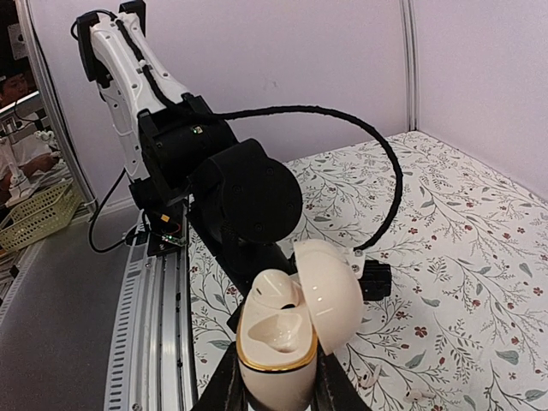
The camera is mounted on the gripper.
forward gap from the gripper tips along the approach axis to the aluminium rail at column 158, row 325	20.7 cm
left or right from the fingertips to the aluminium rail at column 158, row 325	left
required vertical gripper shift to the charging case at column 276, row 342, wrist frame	2.2 cm up
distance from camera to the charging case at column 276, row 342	7.4 cm
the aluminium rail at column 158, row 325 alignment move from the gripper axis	17.0 cm left and 23.6 cm down
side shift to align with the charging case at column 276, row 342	0.1 cm left
